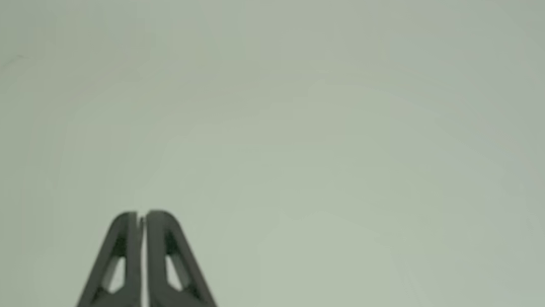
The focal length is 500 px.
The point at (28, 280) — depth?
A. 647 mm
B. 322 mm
A
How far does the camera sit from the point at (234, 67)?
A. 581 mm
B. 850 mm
A
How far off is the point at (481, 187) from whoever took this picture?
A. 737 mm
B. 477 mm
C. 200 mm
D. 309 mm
A
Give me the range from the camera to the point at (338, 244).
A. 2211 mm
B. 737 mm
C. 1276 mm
B
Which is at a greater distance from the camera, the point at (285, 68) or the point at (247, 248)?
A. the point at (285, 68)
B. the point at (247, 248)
B
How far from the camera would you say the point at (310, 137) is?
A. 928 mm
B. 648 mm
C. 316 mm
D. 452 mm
B
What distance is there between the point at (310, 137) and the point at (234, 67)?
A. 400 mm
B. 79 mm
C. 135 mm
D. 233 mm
C
